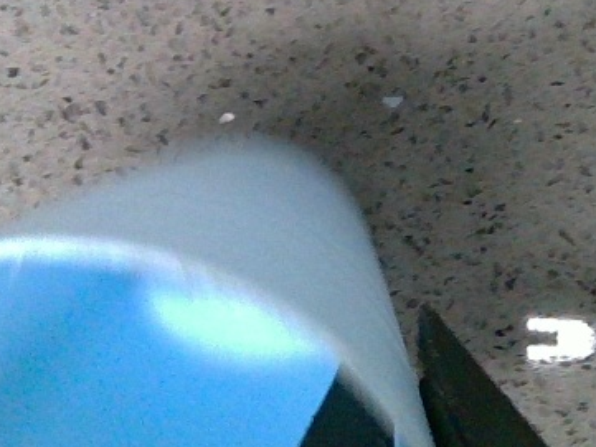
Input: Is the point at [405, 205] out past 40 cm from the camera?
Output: no
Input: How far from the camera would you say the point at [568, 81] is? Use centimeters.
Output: 13.6 cm
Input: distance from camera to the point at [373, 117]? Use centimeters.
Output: 14.4 cm
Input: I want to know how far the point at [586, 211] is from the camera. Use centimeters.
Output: 13.8 cm
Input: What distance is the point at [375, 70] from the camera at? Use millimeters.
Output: 142 mm
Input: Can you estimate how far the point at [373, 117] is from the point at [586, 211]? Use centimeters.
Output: 5.0 cm
